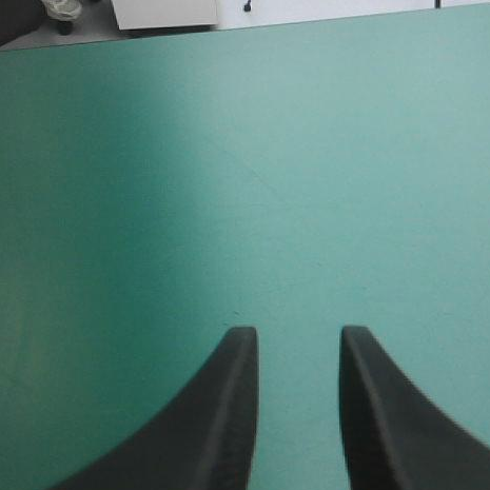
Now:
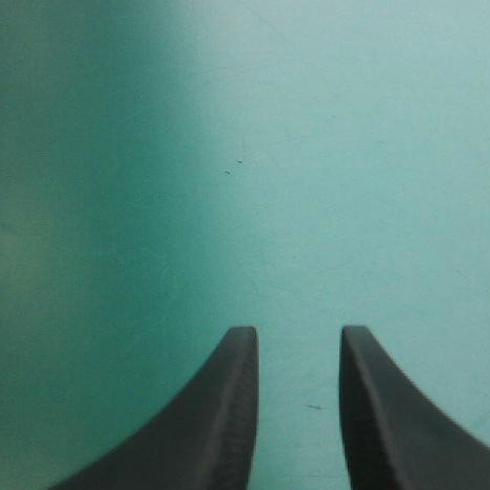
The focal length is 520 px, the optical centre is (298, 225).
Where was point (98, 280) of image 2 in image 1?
[110, 444]
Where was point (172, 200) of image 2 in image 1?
[176, 358]
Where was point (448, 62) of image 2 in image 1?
[418, 208]
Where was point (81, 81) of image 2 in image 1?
[95, 244]
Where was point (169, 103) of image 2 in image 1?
[172, 261]
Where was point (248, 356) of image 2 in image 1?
on the gripper
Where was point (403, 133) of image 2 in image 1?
[381, 279]
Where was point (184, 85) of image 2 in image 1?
[186, 243]
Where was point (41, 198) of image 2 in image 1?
[59, 363]
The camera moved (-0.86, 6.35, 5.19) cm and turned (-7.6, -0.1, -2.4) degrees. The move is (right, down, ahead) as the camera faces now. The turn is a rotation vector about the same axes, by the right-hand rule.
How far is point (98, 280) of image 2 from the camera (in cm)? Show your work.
Same point in image 1: (110, 444)
Lens distortion: small
Corrected for the turn = (110, 444) rotated by (7.6, 0.1, 2.4) degrees = (112, 359)
Shift in y = 359 − 280 = 79 px
Pixels from centre = 359 − 225 = 134 px
Depth = (focal length × move down − pixels from centre × move ahead) ÷ shift = (520 × 6.35 − 134 × 5.19) ÷ 79 = (3302 − 695.46) ÷ 79 = 2606.54 ÷ 79 = 33.0 cm
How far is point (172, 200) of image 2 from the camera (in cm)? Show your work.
Same point in image 1: (176, 358)
Lens distortion: small
Corrected for the turn = (176, 358) rotated by (7.6, 0.1, 2.4) degrees = (176, 281)
Shift in y = 281 − 200 = 81 px
Pixels from centre = 281 − 225 = 56 px
Depth = (focal length × move down − pixels from centre × move ahead) ÷ shift = (520 × 6.35 − 56 × 5.19) ÷ 81 = (3302 − 290.64) ÷ 81 = 3011.36 ÷ 81 = 37.2 cm
